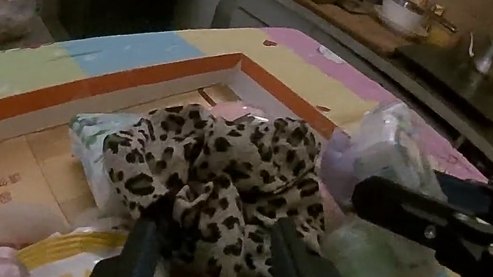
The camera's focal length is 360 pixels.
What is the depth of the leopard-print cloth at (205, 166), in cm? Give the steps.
Real size ≈ 9.1 cm
Edge pixels: (139, 122), (319, 243)
Size in pixels = √((319 − 139)² + (243 − 122)²) = 217 px
Depth = focal length × real size / size in pixels = 360 × 9.1 / 217 = 15.1 cm
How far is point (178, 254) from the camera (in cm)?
12.8
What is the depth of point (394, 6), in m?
0.944
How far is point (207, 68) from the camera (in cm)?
29.4
